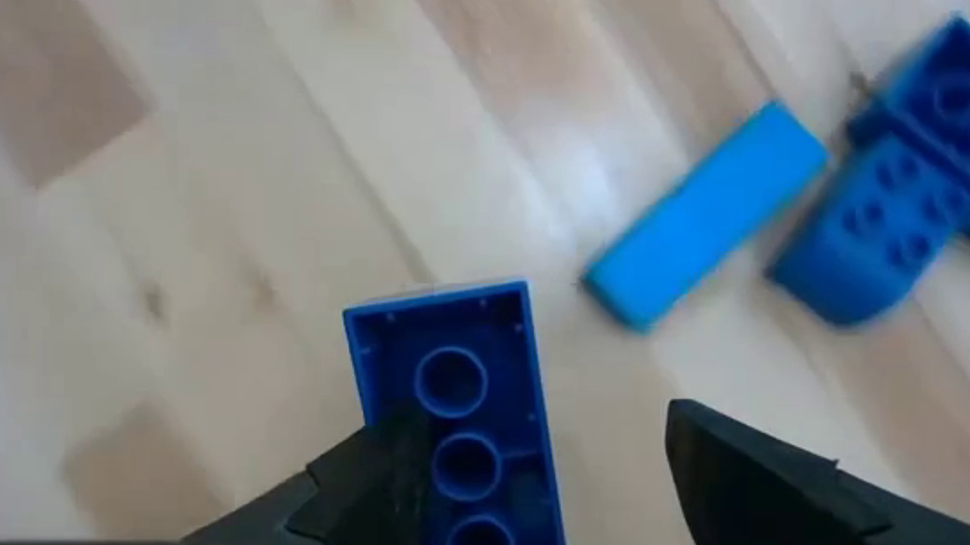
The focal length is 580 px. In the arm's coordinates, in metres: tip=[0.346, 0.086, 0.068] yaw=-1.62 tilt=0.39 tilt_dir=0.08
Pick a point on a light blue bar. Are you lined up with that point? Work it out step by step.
Light blue bar: pixel (703, 216)
Where the gripper would land: (555, 416)
Offset right in the picture: about 0.045 m
Offset up in the picture: about 0.050 m
Picture right, in the arm's axes = (cos(yaw), sin(yaw)) = (cos(-1.62), sin(-1.62)) = (-0.049, -0.999)
Picture up, in the arm's axes = (-sin(yaw), cos(yaw)) = (0.999, -0.049)
Move = offset right * picture right + offset up * picture up = 0.045 * (-0.049, -0.999) + 0.050 * (0.999, -0.049) = (0.048, -0.047) m
Target = tip + move = (0.346, 0.086) + (0.048, -0.047) = (0.394, 0.039) m
Distance to move = sqrt(0.048^2 + (-0.047)^2) = 0.067 m
Lined up (within 0.02 m)? 0.067 >= 0.02, so no
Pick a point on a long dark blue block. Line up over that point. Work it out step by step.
Long dark blue block: pixel (461, 465)
Where the gripper would land: (555, 416)
Offset right in the picture: about -0.019 m
Offset up in the picture: about -0.010 m
Picture right, in the arm's axes = (cos(yaw), sin(yaw)) = (cos(-1.62), sin(-1.62)) = (-0.049, -0.999)
Picture up, in the arm's axes = (-sin(yaw), cos(yaw)) = (0.999, -0.049)
Move = offset right * picture right + offset up * picture up = -0.019 * (-0.049, -0.999) + (-0.010) * (0.999, -0.049) = (-0.009, 0.019) m
Target = tip + move = (0.346, 0.086) + (-0.009, 0.019) = (0.337, 0.105) m
Distance to move = sqrt((-0.009)^2 + 0.019^2) = 0.021 m
Lined up to begin with (within 0.02 m)? 0.021 >= 0.02, so no
